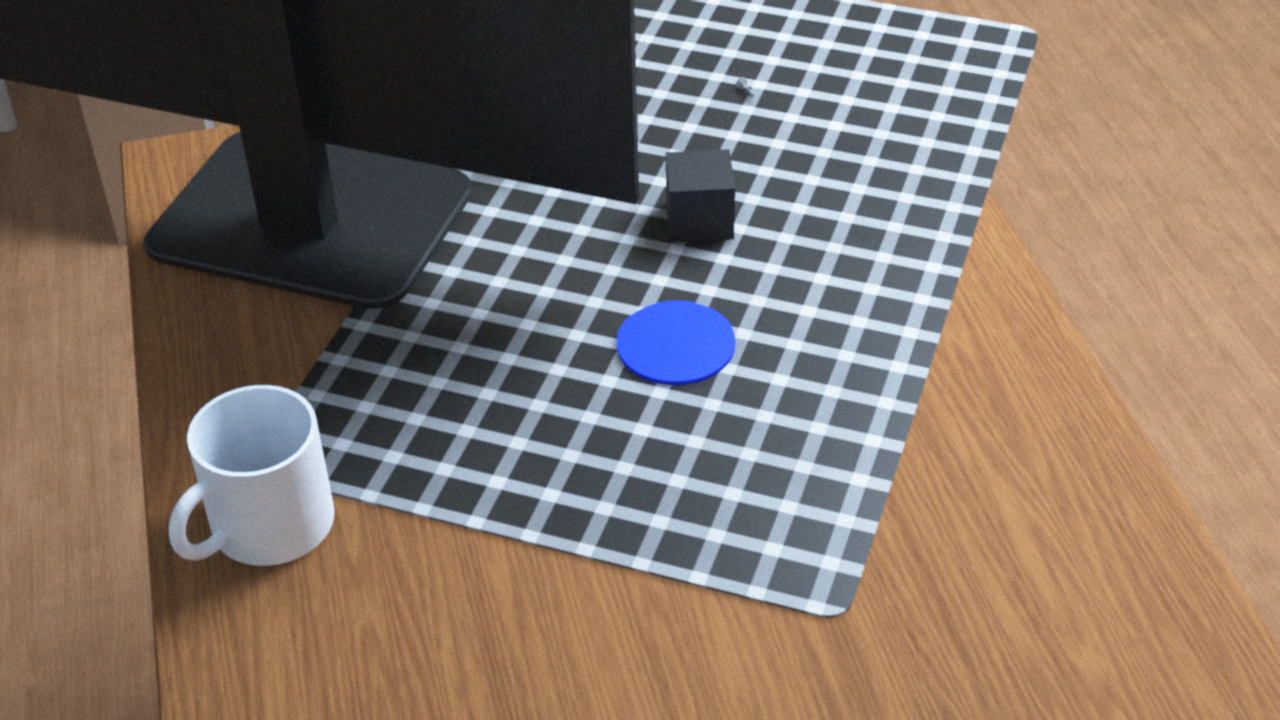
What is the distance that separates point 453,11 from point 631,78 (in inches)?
5.16

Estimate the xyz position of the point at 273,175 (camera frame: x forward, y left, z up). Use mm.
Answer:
(1371, 275, 138)

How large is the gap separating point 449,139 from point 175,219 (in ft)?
0.82

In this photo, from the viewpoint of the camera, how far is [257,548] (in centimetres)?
116.4

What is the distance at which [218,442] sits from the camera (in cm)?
118.5

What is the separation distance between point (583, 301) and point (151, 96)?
1.211 ft

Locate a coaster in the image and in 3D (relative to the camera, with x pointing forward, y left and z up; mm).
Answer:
[676, 343], at (1315, -26, 12)

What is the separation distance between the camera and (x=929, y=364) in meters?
1.30

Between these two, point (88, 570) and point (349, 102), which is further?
point (88, 570)

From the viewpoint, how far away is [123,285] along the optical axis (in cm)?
243.5

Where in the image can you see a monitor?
(353, 92)

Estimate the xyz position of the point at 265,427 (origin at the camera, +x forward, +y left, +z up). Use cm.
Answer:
(119.8, 24.6, -4.4)

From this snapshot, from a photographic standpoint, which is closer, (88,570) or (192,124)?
(88,570)

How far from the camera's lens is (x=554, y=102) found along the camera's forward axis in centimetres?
126.9

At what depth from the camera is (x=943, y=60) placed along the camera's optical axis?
1578 mm

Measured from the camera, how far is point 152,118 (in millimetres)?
2373

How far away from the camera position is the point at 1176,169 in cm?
257.5

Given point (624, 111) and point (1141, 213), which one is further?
point (1141, 213)

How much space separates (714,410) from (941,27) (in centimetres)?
52.3
